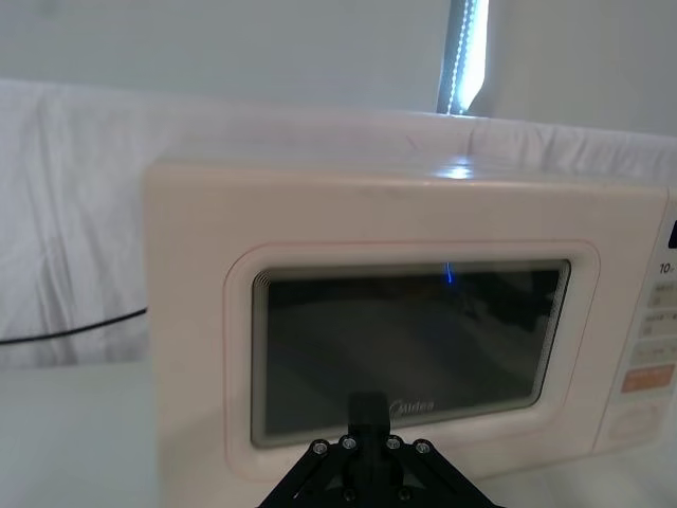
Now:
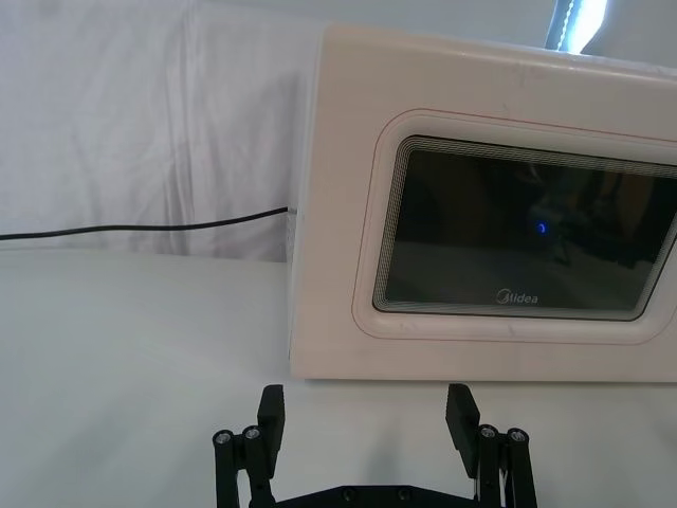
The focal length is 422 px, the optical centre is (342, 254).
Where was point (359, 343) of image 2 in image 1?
[241, 488]
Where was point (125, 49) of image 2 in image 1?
out of view
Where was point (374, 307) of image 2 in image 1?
[254, 445]
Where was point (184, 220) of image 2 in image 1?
[66, 320]
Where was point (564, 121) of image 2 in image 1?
[428, 236]
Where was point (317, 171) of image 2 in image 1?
[158, 323]
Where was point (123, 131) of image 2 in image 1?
out of view
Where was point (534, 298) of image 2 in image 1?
[430, 405]
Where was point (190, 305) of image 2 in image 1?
[60, 439]
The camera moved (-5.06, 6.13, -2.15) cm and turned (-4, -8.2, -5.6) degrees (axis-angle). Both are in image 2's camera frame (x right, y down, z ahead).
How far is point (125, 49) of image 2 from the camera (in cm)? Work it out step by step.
In image 1: out of view, so can't triangulate
Depth ≈ 49.8 cm
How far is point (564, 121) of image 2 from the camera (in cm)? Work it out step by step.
In image 1: (428, 236)
Lens distortion: small
With the camera's turn undone = (428, 236) rotated by (4, 8.2, 5.6) degrees = (497, 217)
Parallax in y = 217 − 121 = 96 px
Pixels from centre = 217 − 254 = -37 px
Depth = (focal length × move down − pixels from centre × move ahead) / parallax = (422 × 6.13 − (-37) × (-2.15)) / 96 = (2586.86 − 79.55) / 96 = 2507.31 / 96 = 26.1 cm
